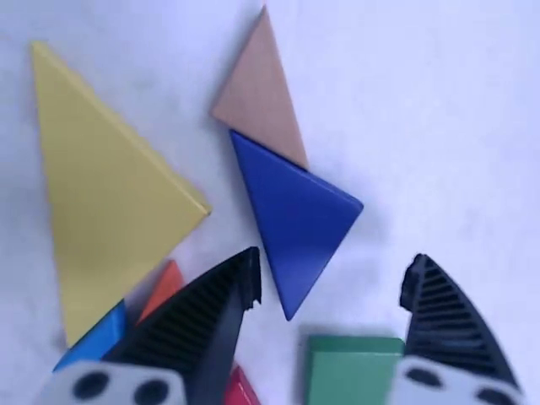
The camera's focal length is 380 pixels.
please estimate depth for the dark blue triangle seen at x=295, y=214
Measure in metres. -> 0.116 metres
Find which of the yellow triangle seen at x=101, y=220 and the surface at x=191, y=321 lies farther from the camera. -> the yellow triangle seen at x=101, y=220
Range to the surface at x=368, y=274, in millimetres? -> 126 millimetres
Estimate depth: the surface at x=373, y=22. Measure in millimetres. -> 106 millimetres
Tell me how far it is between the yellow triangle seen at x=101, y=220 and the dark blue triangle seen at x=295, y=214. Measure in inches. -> 2.3 inches
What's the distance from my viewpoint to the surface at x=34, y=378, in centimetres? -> 13.2 centimetres
